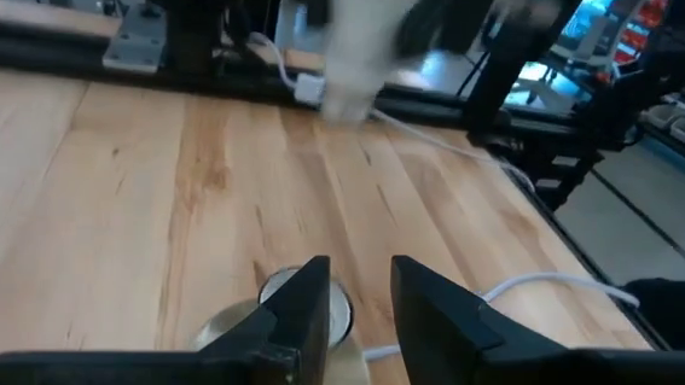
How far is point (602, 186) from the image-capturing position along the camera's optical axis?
2.245 metres

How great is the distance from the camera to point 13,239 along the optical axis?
22.7 cm

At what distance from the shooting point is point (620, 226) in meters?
1.947

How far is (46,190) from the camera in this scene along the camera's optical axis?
0.861 feet

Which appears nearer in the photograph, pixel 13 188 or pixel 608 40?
pixel 13 188

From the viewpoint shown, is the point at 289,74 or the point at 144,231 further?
the point at 289,74

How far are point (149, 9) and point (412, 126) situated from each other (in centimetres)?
34.9

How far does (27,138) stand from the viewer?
0.297 meters

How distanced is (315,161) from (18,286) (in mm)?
246

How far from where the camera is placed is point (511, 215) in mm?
400

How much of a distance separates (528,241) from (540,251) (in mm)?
13

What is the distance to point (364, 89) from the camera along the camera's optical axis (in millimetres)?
168

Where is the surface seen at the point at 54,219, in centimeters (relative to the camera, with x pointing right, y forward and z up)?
(-18.8, 24.6, -1.7)

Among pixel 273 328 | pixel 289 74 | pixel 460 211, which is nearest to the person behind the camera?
pixel 273 328

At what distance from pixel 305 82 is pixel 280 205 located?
165 mm

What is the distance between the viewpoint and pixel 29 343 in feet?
0.612

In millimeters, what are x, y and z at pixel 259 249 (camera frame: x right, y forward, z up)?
(-59, 275, -40)

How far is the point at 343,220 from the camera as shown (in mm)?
325

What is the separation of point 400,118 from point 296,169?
18.5 centimetres

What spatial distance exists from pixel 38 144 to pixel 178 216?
0.430ft

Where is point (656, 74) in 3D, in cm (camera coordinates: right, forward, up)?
(41.3, 52.9, 15.5)

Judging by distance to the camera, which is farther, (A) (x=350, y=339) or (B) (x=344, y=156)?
(B) (x=344, y=156)

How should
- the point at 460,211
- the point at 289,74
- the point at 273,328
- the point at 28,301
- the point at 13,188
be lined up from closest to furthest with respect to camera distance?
the point at 273,328 → the point at 28,301 → the point at 13,188 → the point at 460,211 → the point at 289,74
